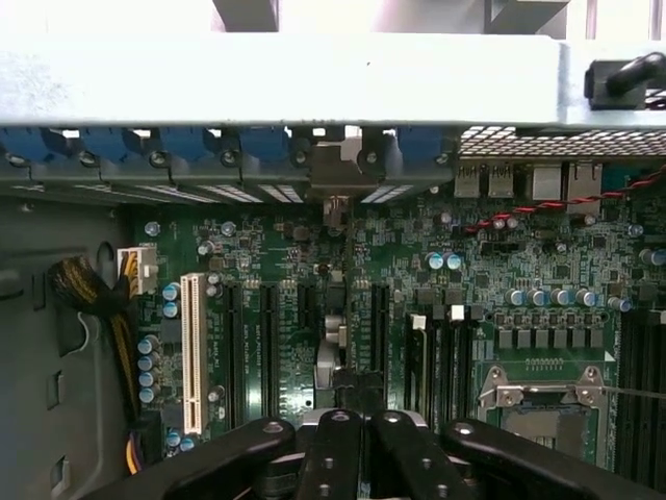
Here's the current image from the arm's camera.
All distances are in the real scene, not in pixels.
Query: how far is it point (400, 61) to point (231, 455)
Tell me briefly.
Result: Best guess: 3.4 in.
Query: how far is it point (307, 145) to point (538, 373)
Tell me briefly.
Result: Best guess: 7.8 in.
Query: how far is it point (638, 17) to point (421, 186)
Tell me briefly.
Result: Best guess: 8.7 in.
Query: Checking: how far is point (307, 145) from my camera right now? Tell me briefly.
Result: 4.6 in, roughly.
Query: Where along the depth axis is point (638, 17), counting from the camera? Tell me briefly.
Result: Approximately 9.6 in.
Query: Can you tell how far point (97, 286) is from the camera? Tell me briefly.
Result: The camera is 6.4 in from point (97, 286).
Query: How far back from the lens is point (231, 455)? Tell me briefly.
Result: 3.4 in.
